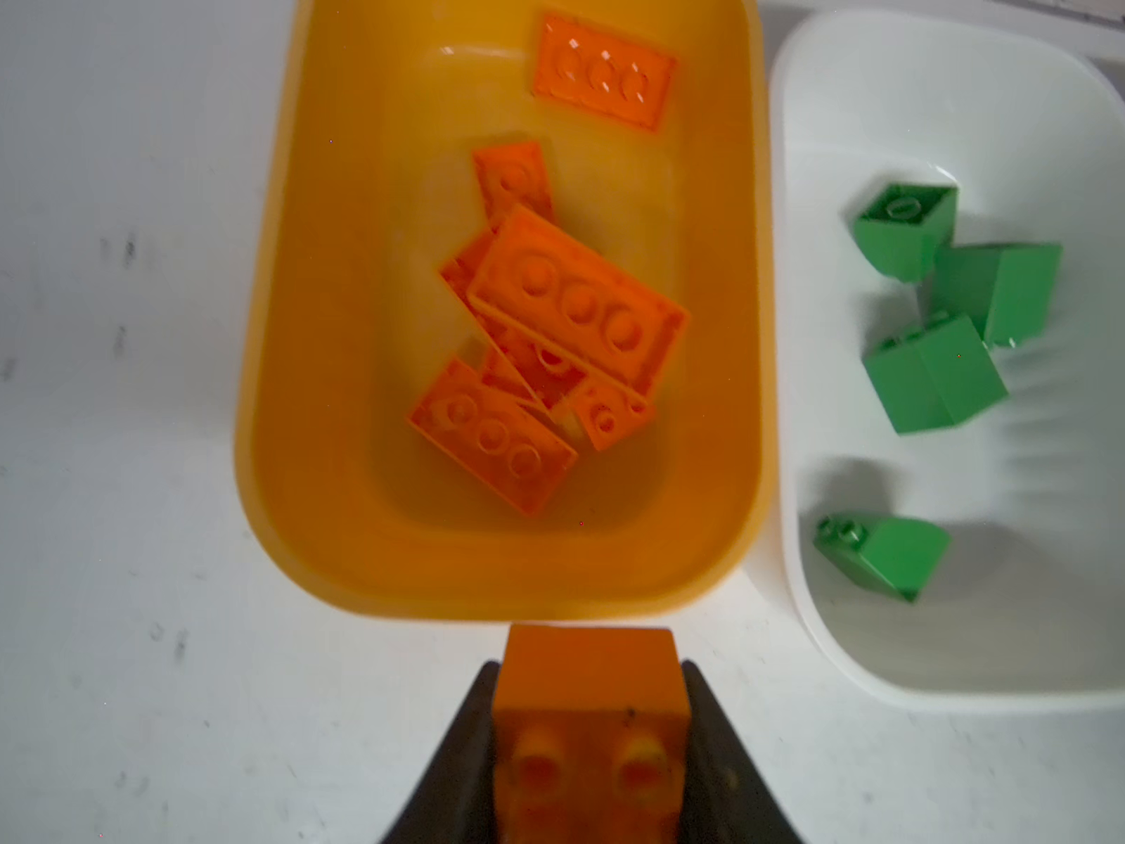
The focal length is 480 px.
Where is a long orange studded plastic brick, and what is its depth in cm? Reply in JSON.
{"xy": [590, 702], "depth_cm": 7.7}
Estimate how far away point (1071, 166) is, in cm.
21.2
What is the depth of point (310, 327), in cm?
16.3
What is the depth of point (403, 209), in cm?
21.5
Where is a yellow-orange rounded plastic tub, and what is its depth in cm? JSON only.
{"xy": [323, 366], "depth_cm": 17.2}
